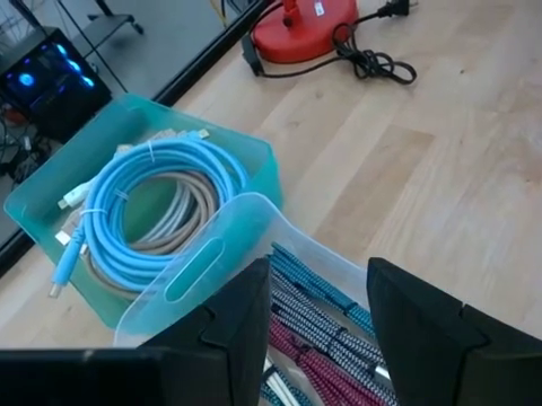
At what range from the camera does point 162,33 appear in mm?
2884

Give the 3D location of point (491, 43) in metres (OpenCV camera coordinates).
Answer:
(0.242, -0.175, 0.390)

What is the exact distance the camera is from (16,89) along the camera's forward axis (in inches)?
83.39

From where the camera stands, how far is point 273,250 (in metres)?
0.299

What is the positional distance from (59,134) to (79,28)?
53.94 inches

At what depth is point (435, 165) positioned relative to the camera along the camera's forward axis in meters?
0.325

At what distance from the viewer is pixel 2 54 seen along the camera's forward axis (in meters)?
2.217

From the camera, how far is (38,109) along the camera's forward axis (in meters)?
2.235

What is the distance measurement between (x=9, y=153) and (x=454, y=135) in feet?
9.418

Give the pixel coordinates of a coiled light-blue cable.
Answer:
[150,203]

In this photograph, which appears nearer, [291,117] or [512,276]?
[512,276]

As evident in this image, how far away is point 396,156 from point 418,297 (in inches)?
11.44

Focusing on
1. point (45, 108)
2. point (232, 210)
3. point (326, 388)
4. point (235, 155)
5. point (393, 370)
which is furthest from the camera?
point (45, 108)

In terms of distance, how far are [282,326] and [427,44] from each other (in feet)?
1.196

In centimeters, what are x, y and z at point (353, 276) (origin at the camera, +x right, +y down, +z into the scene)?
(6.7, 5.9, 28.9)

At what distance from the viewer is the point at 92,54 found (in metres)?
3.006

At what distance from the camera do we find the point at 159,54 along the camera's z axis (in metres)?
2.679

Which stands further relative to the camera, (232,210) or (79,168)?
(79,168)
